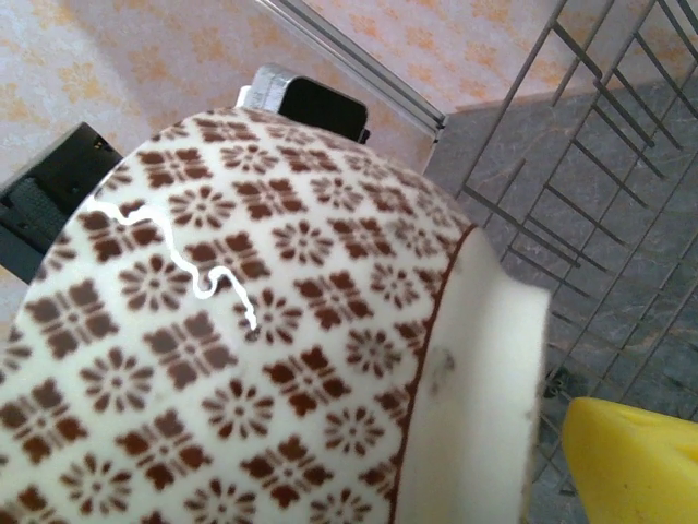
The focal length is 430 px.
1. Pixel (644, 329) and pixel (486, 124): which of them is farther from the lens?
pixel (486, 124)
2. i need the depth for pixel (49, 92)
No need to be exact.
roughly 57 cm
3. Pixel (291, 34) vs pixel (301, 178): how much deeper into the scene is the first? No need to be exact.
roughly 63 cm
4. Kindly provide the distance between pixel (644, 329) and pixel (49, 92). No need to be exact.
roughly 76 cm
